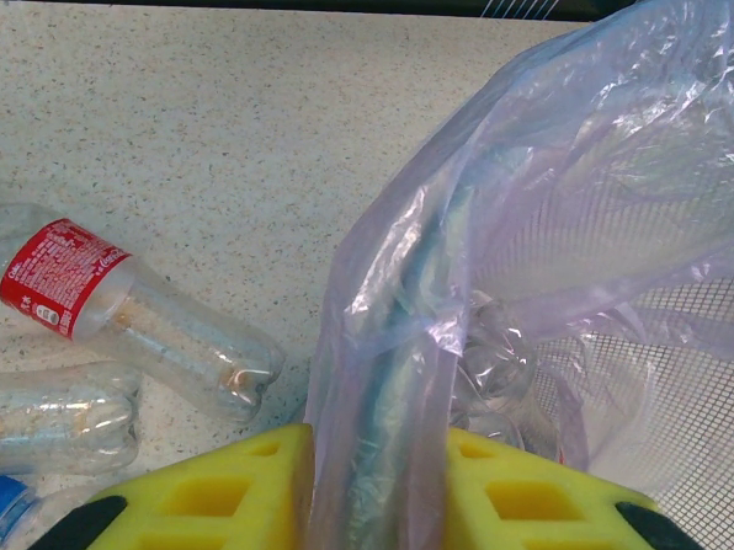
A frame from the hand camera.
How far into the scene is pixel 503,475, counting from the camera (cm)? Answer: Around 6.9 centimetres.
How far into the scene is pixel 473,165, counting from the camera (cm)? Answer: Around 9.1 centimetres.
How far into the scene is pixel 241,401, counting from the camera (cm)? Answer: Around 32.8 centimetres.
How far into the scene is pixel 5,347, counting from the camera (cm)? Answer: Around 29.3 centimetres.
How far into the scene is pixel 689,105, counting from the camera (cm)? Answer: Around 13.2 centimetres.
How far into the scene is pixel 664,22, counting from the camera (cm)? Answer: Around 11.6 centimetres.
